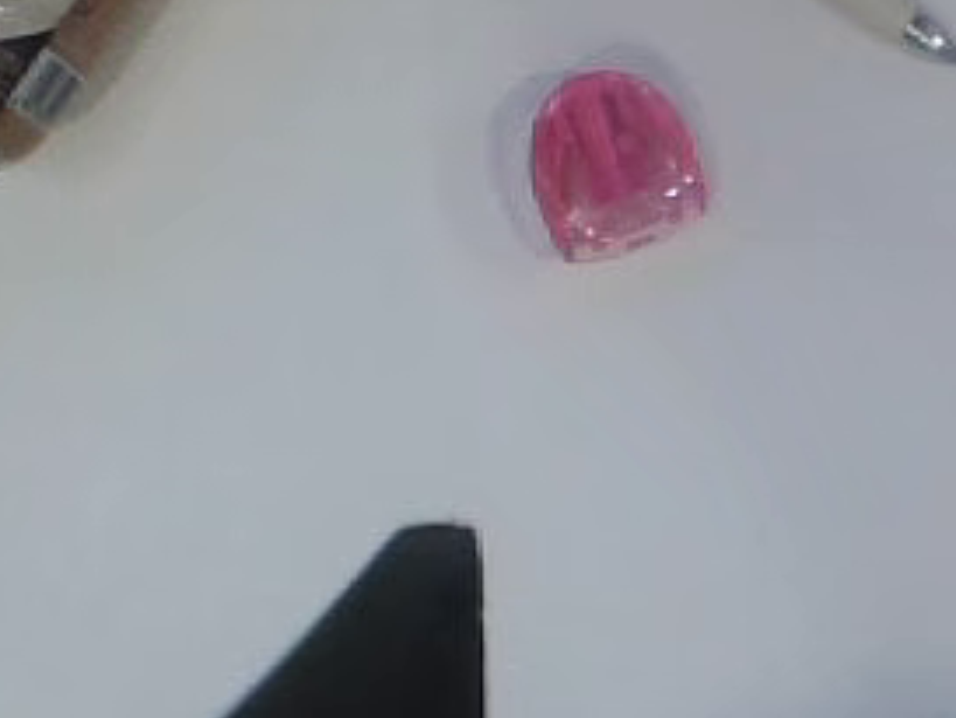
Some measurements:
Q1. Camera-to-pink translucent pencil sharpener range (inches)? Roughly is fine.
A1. 15 inches

